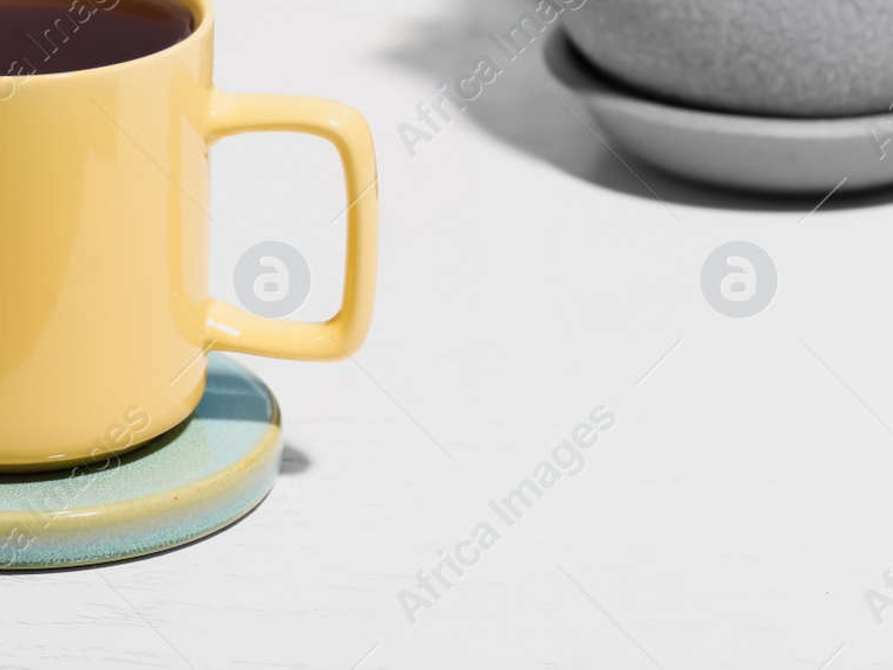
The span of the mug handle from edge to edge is 3.8 centimeters.
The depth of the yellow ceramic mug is 59.6 centimeters.
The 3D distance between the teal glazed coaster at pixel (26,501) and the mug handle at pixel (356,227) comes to 9.0 centimeters.
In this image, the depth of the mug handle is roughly 62.6 centimeters.
